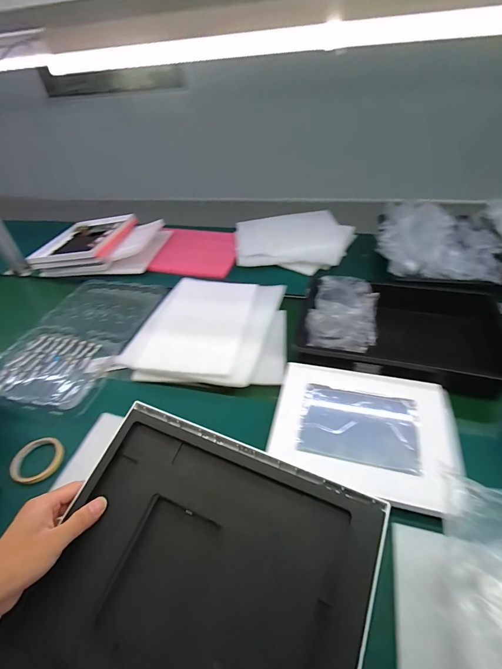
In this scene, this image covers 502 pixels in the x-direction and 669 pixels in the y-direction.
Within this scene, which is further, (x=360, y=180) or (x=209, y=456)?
(x=360, y=180)

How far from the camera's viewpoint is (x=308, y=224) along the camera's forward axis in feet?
3.72

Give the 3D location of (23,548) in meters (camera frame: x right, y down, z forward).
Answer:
(-0.203, 0.192, 0.294)

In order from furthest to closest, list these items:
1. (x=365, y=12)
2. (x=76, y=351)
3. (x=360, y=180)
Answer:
(x=360, y=180) > (x=76, y=351) > (x=365, y=12)

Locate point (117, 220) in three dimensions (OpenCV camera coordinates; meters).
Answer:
(-0.500, -0.430, 1.233)

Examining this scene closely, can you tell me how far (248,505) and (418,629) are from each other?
0.955ft

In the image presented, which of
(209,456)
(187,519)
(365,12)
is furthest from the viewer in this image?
(209,456)

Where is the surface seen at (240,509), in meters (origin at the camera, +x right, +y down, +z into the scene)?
(-0.010, 0.177, 0.331)

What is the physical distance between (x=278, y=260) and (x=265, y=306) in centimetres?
26.8

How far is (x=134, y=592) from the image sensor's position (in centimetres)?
29.7

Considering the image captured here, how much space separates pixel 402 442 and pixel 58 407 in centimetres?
69.3

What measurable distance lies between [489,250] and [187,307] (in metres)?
0.82

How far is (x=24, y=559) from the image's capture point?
290 millimetres

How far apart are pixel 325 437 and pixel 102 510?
1.247 feet

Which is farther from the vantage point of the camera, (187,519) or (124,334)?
(124,334)

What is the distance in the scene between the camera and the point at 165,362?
2.405ft

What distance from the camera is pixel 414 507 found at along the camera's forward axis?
50.4 cm

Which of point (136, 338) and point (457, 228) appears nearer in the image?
point (136, 338)

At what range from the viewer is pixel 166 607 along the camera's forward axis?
0.953 ft

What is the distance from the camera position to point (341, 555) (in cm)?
29.6

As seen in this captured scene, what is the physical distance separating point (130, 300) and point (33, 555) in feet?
2.65

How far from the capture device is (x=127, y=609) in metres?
0.29

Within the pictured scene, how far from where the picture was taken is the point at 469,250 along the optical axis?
87.6 cm
